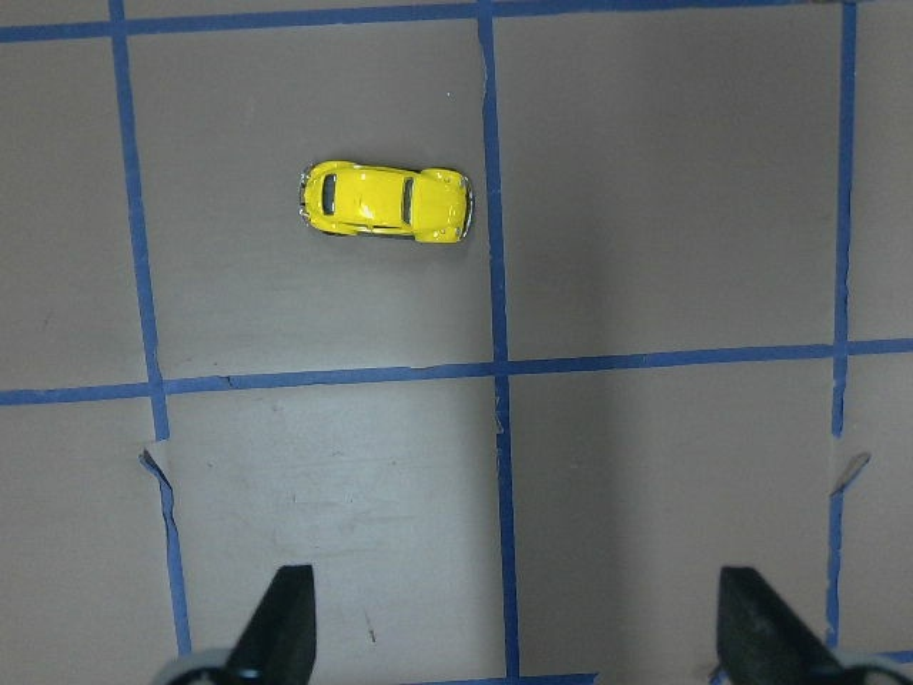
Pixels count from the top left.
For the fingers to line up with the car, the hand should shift 3.3 inches to the left.
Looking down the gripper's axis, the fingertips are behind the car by 10.8 inches.
